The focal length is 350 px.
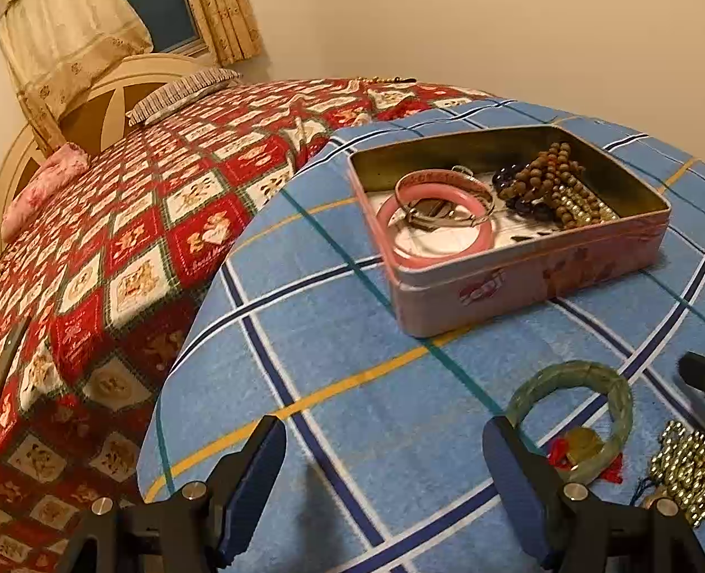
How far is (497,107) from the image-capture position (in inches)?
14.25

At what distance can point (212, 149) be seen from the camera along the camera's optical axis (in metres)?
0.509

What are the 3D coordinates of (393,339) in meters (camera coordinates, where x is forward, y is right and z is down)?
(0.171, 0.021, 0.026)

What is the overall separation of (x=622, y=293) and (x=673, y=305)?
0.039 m

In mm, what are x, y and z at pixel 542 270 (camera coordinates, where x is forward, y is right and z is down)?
(153, 94, -10)

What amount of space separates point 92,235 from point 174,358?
0.297m

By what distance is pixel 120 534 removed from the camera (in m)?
0.052

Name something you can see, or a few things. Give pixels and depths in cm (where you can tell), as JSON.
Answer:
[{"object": "plain wall", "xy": [435, 18]}, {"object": "round table", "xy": [323, 394], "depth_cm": 15.1}, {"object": "pink bangle", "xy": [435, 220]}, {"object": "red patterned quilt", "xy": [127, 237], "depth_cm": 35.8}, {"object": "gold bead strand", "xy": [687, 472]}, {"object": "pink tin box", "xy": [536, 276], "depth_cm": 15.5}]

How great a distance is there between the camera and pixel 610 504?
5.3cm

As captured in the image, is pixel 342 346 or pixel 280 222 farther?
pixel 280 222

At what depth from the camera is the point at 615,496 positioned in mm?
89

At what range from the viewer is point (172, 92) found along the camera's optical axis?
1362 millimetres

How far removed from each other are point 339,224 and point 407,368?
12.8 centimetres

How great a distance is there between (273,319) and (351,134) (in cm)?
23.4

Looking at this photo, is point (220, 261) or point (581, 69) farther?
point (581, 69)

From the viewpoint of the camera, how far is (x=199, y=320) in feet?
0.691

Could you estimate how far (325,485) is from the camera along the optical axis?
119 millimetres

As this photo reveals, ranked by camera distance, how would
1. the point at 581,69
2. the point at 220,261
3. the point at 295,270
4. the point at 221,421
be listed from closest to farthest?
the point at 221,421
the point at 295,270
the point at 220,261
the point at 581,69
